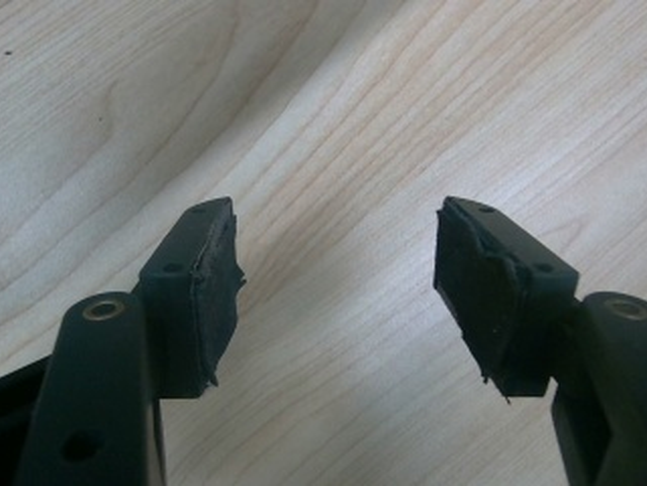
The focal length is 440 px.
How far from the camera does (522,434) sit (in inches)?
6.01

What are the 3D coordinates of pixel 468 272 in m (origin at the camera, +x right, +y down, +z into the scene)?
(0.031, 0.006, 0.095)

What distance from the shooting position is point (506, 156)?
15.3cm

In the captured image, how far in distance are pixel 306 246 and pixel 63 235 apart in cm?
7.8

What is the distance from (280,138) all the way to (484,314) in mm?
88

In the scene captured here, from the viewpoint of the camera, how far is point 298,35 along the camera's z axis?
14.5 cm

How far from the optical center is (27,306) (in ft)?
0.445

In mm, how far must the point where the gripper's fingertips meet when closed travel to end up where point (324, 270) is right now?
35

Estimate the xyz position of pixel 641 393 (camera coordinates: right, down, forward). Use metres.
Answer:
(0.041, 0.019, 0.058)

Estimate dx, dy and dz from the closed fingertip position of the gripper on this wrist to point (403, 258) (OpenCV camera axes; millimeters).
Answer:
(21, 3, 37)

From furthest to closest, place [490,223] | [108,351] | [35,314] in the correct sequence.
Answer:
[35,314] → [490,223] → [108,351]

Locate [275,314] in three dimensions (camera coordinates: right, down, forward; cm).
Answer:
(-1.6, 2.4, 14.4)

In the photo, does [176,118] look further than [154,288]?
Yes

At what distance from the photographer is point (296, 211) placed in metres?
0.145

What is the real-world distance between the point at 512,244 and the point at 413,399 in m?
0.082

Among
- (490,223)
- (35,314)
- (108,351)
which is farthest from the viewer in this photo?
(35,314)

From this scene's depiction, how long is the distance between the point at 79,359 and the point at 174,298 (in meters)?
0.018

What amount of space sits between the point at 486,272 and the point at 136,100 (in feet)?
0.387

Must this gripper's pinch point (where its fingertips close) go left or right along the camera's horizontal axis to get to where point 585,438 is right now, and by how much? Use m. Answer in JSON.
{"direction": "right", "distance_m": 0.035}

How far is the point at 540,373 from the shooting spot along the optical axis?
0.267 feet

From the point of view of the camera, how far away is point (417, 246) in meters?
0.149

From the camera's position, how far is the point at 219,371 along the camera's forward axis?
14.2 cm

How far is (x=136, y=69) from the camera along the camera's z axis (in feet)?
0.457

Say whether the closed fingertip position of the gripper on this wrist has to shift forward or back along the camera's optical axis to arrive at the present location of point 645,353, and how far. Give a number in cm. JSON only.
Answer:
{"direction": "back", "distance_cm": 4.7}

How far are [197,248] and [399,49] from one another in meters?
0.104

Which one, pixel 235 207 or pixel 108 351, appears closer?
pixel 108 351
